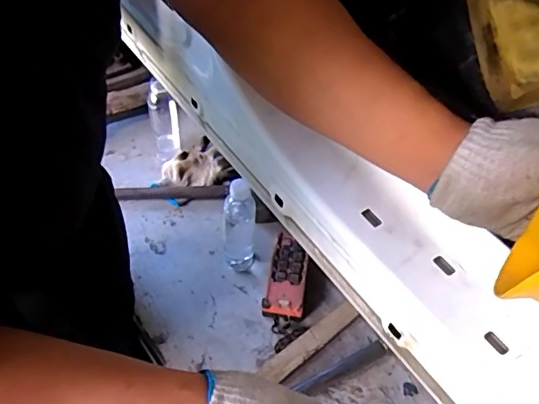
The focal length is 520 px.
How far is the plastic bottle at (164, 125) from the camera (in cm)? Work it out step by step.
Edges: (152, 78), (169, 159)
Actual size across the line of sight ~ 17.0 cm
Size in the image = sqrt((169 - 152)**2 + (159 - 78)**2) = 83 px
Depth = focal length * actual size / size in the image = 520 * 17.0 / 83 = 106.5 cm
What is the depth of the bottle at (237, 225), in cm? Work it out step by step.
Edges: (239, 178), (239, 272)
Actual size across the line of sight ~ 16.5 cm
Size in the image = 272 - 178 = 94 px
Depth = focal length * actual size / size in the image = 520 * 16.5 / 94 = 91.3 cm
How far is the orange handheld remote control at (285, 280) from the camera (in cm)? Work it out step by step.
Edges: (287, 233), (276, 315)
Actual size across the line of sight ~ 15.2 cm
Size in the image = sqrt((287 - 276)**2 + (315 - 233)**2) = 83 px
Depth = focal length * actual size / size in the image = 520 * 15.2 / 83 = 95.2 cm
